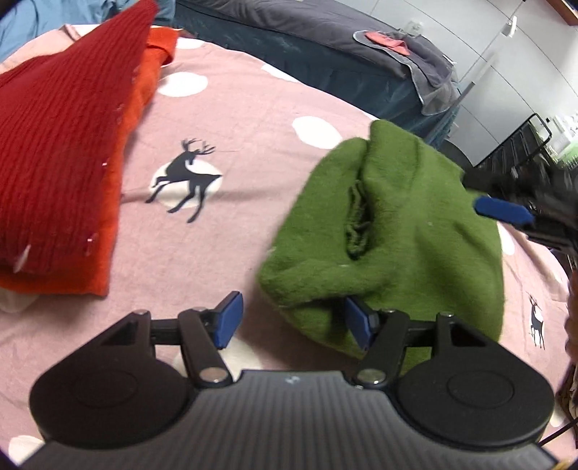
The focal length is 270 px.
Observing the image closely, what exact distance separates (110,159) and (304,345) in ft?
0.746

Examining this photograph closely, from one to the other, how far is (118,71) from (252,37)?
82.9 centimetres

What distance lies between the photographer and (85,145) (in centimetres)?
13.2

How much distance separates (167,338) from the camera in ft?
0.284

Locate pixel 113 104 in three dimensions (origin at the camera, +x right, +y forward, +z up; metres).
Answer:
(-0.137, 0.159, 0.102)

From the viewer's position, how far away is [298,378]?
0.062 m

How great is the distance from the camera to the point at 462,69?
92.4 centimetres

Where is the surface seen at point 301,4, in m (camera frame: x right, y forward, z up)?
(0.047, 0.718, 0.848)

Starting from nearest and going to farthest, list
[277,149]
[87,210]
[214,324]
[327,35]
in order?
1. [214,324]
2. [87,210]
3. [277,149]
4. [327,35]

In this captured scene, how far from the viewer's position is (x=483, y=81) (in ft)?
2.919

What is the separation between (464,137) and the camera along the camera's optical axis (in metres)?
1.153

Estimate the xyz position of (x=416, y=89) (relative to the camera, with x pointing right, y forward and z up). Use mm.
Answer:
(359, 614, 412)

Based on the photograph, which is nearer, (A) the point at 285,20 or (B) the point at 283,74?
(B) the point at 283,74

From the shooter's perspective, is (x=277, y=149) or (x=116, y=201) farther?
(x=277, y=149)

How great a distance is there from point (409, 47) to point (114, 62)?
0.826m

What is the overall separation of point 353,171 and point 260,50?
0.831m

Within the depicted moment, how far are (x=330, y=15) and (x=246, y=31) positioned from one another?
0.303 m

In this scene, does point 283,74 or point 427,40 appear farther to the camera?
point 427,40

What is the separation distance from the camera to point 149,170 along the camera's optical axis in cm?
24.5

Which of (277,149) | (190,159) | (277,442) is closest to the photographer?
(277,442)

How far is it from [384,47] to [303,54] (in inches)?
10.33

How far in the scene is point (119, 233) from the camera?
0.208 metres

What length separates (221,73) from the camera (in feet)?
1.158
